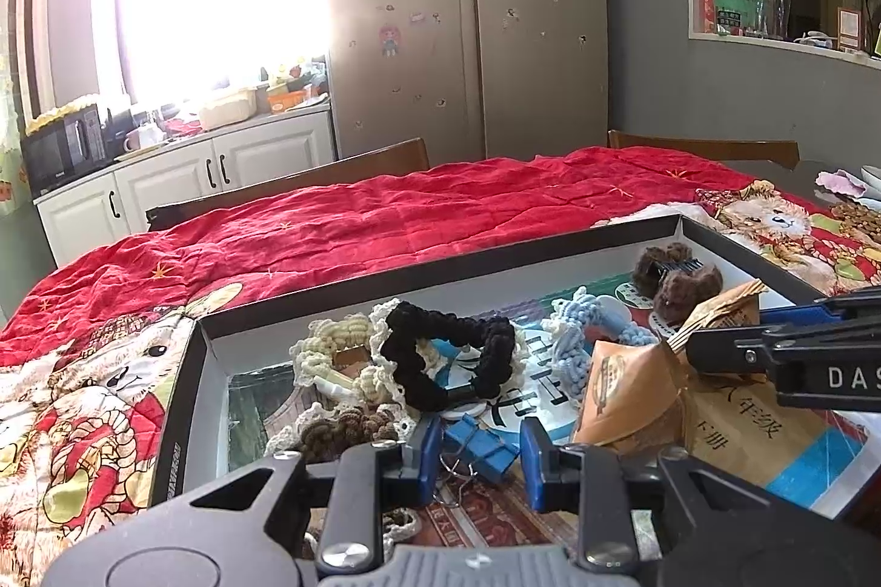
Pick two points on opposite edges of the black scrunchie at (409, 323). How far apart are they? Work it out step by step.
Actual size: about 5.6 cm
Opposite edges: (380, 351), (511, 371)
Apparent size = sqrt((511 - 380)^2 + (371 - 351)^2) = 133 px
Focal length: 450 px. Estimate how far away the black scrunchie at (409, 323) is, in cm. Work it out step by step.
Depth = focal length * actual size / apparent size = 450 * 5.6 / 133 = 18.9 cm
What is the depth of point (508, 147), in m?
1.367
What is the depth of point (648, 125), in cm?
132.1
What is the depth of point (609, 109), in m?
1.471
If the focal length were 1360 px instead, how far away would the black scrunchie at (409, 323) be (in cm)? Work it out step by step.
Depth = focal length * actual size / apparent size = 1360 * 5.6 / 133 = 57.3 cm
